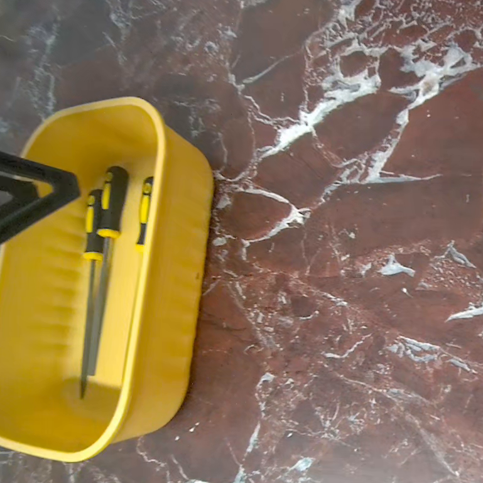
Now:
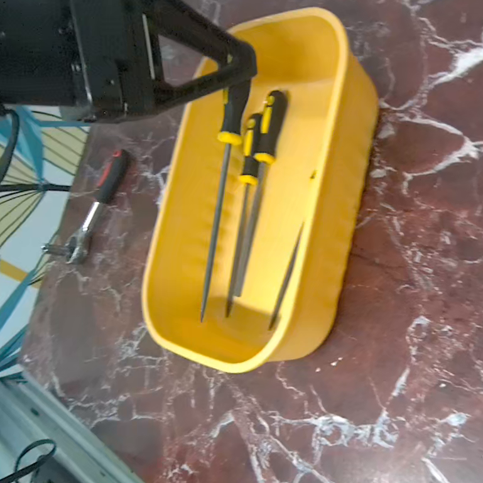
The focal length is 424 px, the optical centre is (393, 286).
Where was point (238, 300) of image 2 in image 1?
[92, 379]
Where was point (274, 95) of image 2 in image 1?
[112, 171]
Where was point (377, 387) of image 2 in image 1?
[233, 446]
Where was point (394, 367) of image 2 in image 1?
[246, 424]
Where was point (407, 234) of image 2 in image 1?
[249, 297]
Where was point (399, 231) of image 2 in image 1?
[241, 295]
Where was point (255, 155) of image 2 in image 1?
[98, 231]
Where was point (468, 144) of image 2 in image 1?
[294, 211]
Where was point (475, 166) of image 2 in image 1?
[301, 230]
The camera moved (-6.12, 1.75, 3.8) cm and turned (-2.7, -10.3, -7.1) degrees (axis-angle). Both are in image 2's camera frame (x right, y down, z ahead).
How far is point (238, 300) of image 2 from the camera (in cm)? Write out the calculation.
In image 1: (92, 379)
Lens distortion: small, but non-square pixels can throw off triangulation
Depth by eye ≈ 37.8 cm
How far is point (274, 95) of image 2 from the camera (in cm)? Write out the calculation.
In image 1: (112, 171)
Lens distortion: small, but non-square pixels can throw off triangulation
Depth by eye ≈ 37.9 cm
